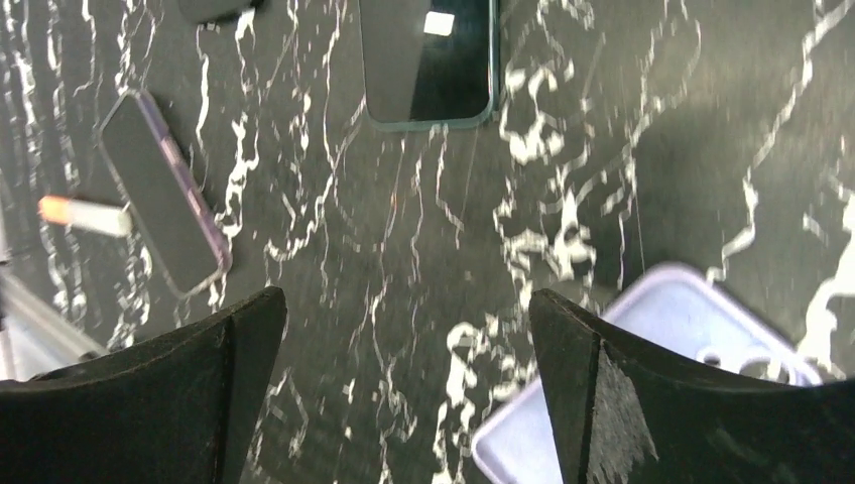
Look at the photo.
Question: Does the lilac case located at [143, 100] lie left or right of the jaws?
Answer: The lilac case located at [143, 100] lies to the gripper's left.

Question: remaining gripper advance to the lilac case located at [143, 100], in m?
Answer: The approach-axis offset between the TCP and the lilac case located at [143, 100] is 0.204 m.

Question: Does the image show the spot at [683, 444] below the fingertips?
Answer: Yes.

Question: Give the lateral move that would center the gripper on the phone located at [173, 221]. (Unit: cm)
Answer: Measured sideways from the fingers, the position of the phone located at [173, 221] is 18.3 cm left.

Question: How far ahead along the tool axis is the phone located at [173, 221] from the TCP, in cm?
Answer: The phone located at [173, 221] lies ahead of the gripper tips, along the gripper axis, by 14.6 cm.

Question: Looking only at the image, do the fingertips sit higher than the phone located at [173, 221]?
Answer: No.

